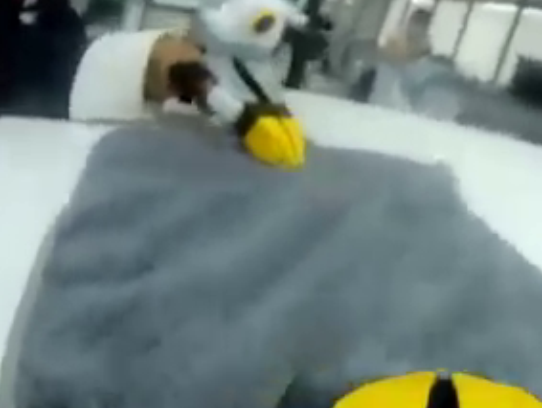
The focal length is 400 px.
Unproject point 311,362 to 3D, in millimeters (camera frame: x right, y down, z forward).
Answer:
(12, 62, 152)

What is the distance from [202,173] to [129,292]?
0.448 ft

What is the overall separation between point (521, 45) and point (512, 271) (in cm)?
451.3

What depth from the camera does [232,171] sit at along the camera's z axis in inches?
12.35

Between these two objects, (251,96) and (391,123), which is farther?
(391,123)

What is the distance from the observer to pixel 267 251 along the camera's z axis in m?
0.220

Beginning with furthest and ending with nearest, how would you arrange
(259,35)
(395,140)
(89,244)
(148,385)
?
1. (395,140)
2. (259,35)
3. (89,244)
4. (148,385)

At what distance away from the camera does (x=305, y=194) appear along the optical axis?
29.5 centimetres

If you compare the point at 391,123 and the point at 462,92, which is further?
the point at 462,92

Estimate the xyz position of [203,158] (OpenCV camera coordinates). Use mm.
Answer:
(-56, -36, 332)

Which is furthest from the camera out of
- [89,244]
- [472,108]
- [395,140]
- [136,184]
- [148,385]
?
[472,108]

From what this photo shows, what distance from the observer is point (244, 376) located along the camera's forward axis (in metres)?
0.144

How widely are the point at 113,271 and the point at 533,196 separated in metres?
0.492

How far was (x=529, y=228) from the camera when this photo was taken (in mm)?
341

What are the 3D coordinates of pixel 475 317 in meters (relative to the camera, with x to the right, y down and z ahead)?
(0.101, 0.060, 0.184)

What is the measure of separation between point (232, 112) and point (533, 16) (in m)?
4.556

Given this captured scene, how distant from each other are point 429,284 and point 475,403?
129mm

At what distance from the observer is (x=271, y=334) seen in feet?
0.542

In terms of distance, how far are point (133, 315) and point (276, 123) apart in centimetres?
21.4

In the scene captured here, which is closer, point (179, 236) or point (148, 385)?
point (148, 385)

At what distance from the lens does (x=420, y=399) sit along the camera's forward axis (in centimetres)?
8.9

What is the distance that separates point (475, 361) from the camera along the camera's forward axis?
156 millimetres

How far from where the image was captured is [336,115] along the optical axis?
62.7cm
